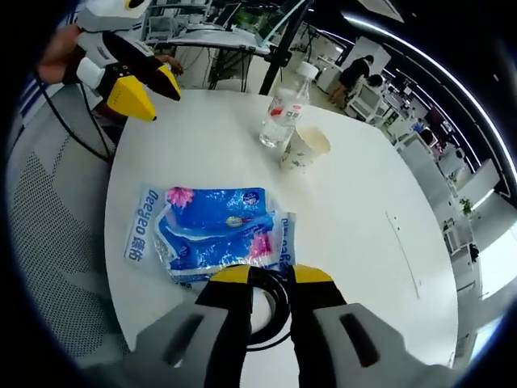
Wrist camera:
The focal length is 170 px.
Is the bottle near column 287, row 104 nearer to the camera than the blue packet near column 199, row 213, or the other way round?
I'd say the blue packet.

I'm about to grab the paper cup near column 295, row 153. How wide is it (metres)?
Just about 0.053 metres.

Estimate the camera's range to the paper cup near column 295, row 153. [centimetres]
The camera is 26.9 centimetres from the paper cup near column 295, row 153.

